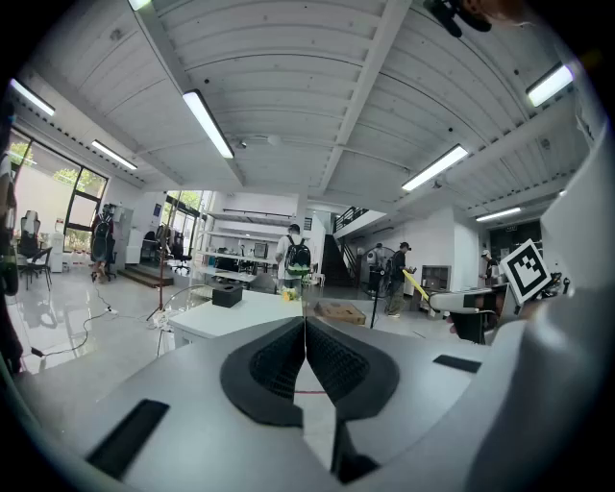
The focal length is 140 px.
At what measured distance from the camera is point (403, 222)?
455.4cm

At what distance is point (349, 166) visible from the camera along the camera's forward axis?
95.70 inches

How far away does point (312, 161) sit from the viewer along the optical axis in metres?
2.459

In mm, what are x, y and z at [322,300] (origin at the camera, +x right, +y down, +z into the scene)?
(425, 1302, 3459)

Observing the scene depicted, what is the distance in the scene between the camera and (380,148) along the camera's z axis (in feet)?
5.941

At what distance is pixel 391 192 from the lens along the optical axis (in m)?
3.062

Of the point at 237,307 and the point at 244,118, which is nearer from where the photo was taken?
the point at 237,307

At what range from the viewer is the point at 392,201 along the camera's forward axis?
3.454 m

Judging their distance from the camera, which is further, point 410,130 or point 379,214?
point 379,214

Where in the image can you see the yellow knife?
(416,285)

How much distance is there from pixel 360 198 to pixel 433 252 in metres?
2.558

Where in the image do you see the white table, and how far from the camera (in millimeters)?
[235, 312], 730 millimeters

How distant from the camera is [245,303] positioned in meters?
0.910

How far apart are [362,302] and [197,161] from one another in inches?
201.51

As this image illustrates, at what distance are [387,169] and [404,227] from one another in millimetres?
3031

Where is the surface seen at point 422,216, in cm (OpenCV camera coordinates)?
(342.4, -91.5, 352.4)

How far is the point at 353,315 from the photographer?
257.3 cm

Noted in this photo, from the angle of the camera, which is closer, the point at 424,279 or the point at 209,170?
the point at 209,170

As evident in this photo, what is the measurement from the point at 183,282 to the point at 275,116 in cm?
409.5
